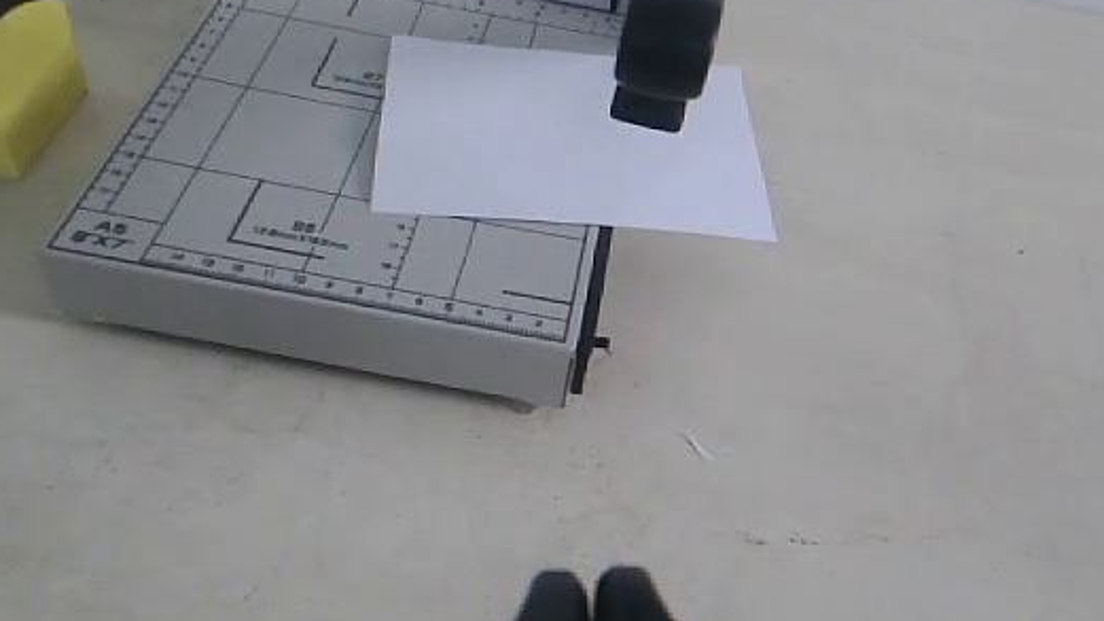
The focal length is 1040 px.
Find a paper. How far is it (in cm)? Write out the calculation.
Position in the image: (494, 132)
Edge pixels: (381, 123), (757, 151)
Span in the image = √((757 - 381)² + (151 - 123)²) = 377 px
True span ≈ 15.0 cm
Distance from the camera = focal length · true span / span in the image = 1040 · 15.0 / 377 = 41.4 cm
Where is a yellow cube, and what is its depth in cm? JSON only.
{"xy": [3, 81], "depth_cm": 39.6}
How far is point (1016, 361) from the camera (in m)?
0.42
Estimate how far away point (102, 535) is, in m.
0.32
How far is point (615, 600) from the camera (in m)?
0.11
